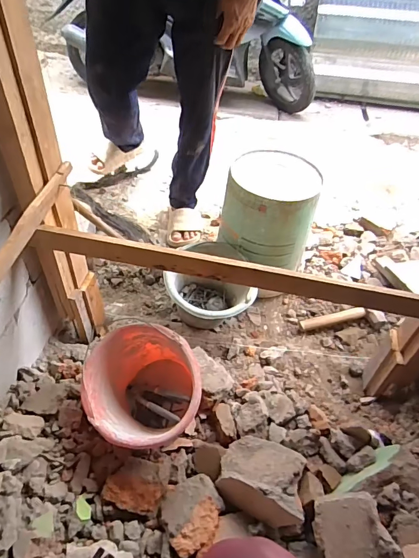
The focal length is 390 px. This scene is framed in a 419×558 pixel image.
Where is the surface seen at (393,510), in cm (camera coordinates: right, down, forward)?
(34.5, 43.5, 74.0)

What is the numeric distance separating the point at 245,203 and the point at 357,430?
2.071 feet

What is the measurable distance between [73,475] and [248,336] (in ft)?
1.940

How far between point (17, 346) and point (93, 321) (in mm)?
231

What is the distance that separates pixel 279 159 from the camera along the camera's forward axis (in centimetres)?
119.3

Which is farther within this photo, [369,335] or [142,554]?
[369,335]

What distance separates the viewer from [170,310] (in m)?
1.229

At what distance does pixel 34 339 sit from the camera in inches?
39.49

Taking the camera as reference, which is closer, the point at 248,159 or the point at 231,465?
the point at 231,465

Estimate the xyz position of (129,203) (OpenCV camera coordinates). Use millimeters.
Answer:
(-338, -318, 1661)

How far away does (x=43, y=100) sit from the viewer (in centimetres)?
69.9

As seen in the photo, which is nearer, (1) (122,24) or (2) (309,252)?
(1) (122,24)

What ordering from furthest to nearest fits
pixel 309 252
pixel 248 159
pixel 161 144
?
pixel 161 144 → pixel 309 252 → pixel 248 159

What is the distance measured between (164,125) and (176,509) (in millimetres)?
1980

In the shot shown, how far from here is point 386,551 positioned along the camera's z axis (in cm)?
67.5

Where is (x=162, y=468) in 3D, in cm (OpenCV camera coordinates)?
(-9.7, 39.3, 81.6)

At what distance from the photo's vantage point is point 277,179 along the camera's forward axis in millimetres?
1126

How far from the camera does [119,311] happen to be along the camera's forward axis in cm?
123.1

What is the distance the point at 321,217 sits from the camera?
1.693m

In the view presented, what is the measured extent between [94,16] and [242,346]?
39.23 inches

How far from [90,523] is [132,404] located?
0.248 metres

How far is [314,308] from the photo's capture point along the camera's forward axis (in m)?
1.273

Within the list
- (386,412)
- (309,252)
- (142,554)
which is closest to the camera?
(142,554)
